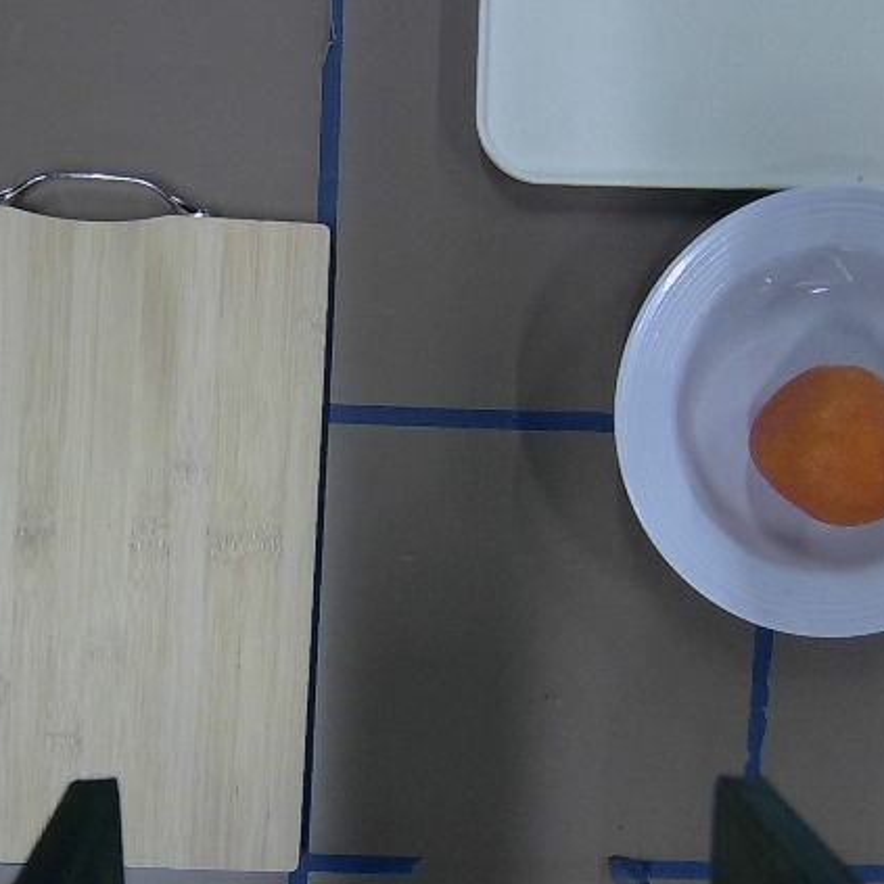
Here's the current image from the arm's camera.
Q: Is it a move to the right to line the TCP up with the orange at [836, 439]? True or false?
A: true
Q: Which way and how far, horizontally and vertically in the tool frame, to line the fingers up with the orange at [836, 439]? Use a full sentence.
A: To line the gripper up with the orange at [836, 439] in its own frame, it should move 21.5 centimetres right and 3.2 centimetres up.
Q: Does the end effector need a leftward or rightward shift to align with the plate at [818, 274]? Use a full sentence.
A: The lateral correction needed for the plate at [818, 274] is to the right.
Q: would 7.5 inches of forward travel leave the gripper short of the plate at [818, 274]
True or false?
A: true
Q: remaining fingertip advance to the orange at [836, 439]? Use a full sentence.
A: To be level with the orange at [836, 439], the gripper must still advance 28.9 centimetres.
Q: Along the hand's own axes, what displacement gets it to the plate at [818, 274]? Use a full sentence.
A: In the end effector's own frame, reaching the plate at [818, 274] takes a move of 22.7 centimetres right, 11.0 centimetres up and 34.1 centimetres forward.
